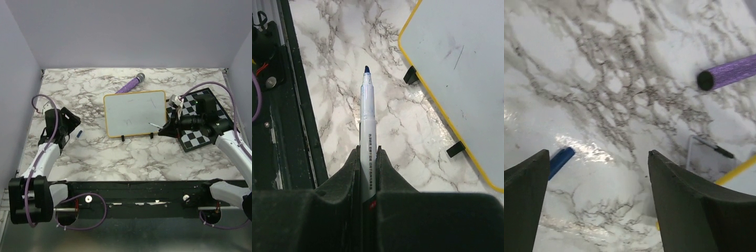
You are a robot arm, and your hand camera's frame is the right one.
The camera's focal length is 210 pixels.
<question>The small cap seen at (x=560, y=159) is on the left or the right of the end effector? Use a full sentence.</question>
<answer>The small cap seen at (x=560, y=159) lies to the gripper's left.</answer>
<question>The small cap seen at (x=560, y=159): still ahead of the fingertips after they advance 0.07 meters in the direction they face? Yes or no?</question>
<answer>No.</answer>
